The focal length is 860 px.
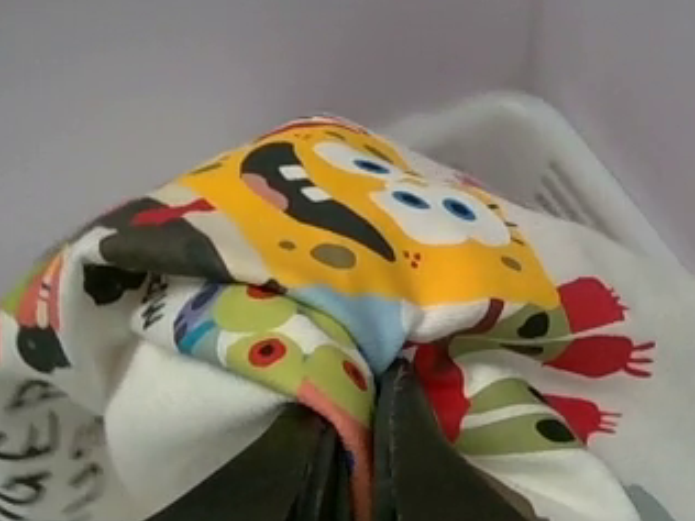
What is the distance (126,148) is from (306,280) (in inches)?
11.43

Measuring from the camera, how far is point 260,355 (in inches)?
4.33

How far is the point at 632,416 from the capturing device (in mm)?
180

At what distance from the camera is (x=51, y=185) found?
39.1cm

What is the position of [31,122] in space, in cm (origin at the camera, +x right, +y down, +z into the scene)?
(-12.7, -5.6, 35.8)

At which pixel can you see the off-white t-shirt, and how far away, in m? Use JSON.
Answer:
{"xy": [361, 218], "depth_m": 0.140}

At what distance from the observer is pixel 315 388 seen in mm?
109

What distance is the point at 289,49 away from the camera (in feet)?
1.274

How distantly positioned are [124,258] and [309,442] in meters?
0.038

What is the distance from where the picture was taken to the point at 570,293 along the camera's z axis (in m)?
0.167

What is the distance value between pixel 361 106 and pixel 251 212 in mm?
316

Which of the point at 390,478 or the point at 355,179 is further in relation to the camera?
the point at 355,179

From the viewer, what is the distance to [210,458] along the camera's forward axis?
0.354ft

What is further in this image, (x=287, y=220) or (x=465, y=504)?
(x=287, y=220)

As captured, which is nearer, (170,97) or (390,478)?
(390,478)

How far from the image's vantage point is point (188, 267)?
0.392ft

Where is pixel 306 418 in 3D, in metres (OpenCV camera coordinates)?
(-0.005, 0.021, 0.113)
